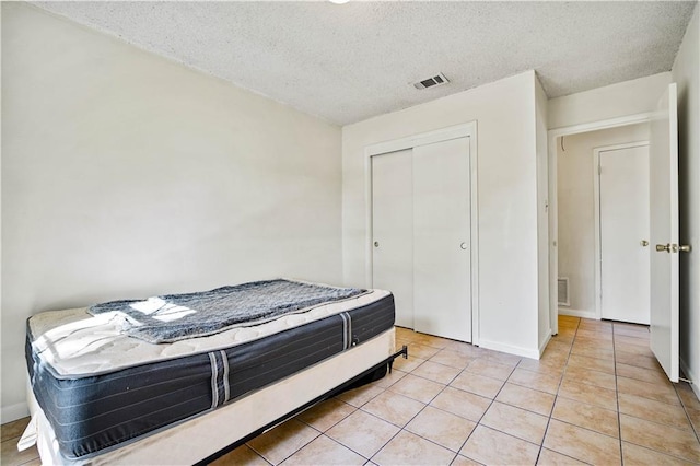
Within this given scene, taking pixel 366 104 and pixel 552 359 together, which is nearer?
pixel 552 359

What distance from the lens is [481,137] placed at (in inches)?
116

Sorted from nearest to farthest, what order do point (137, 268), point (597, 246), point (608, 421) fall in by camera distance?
point (608, 421), point (137, 268), point (597, 246)

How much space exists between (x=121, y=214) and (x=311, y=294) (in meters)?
1.46

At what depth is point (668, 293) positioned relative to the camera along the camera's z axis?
215 cm

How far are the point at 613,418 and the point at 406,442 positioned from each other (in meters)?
1.23

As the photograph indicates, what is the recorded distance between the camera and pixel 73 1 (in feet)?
6.11

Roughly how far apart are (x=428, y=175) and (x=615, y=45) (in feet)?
5.60

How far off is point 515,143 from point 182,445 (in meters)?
3.09

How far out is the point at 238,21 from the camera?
202cm

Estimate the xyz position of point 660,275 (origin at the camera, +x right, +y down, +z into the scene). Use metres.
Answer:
(2.38, 0.32, 2.36)

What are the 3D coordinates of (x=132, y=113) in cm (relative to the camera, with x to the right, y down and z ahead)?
(-158, -87, 224)

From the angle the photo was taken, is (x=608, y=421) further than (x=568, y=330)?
No

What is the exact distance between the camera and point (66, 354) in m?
1.16

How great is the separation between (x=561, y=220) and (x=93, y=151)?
4.93 metres

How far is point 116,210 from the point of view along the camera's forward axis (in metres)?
2.16

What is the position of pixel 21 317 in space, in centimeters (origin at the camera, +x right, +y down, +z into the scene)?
(-193, 50, 180)

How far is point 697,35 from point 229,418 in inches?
132

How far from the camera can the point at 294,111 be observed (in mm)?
3463

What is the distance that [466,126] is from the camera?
119 inches

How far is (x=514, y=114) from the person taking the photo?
2748 millimetres

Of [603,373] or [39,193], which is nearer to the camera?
[39,193]

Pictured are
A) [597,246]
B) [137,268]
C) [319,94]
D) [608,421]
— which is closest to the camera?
[608,421]
